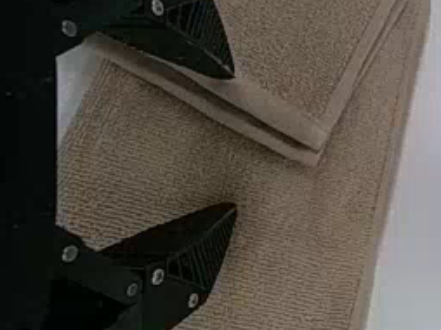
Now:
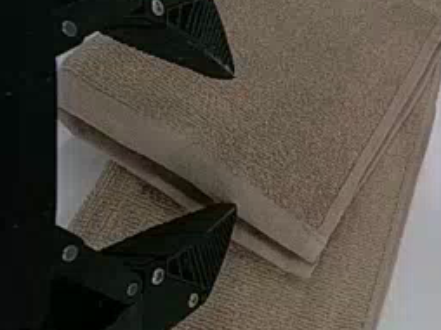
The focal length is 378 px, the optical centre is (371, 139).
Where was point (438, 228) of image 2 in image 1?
out of view
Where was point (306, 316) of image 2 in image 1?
[317, 202]
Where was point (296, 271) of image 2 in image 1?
[302, 160]
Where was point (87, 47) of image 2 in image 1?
out of view
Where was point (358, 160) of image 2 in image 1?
[355, 53]
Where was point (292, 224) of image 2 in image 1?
[294, 114]
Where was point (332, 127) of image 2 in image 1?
[325, 21]
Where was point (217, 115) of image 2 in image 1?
hidden
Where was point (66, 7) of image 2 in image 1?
on the gripper
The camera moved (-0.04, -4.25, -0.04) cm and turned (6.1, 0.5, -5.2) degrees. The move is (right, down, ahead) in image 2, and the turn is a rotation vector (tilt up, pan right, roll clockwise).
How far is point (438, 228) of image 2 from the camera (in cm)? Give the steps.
In image 1: out of view, so can't triangulate
Depth: about 26.6 cm
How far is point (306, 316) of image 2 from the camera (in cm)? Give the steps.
In image 1: (317, 202)
Lens distortion: small
Without the rotation = (317, 202) rotated by (-6.1, -0.5, 5.2) degrees = (305, 239)
Shift in y = 239 - 316 = -77 px
Pixels from centre = 239 - 139 = 100 px
Depth = (focal length * move down - pixels from centre * move ahead) / shift = (378 * (-4.25) - 100 * (-0.04)) / (-77) = (-1606.5 - (-4)) / (-77) = -1602.5 / (-77) = 20.8 cm
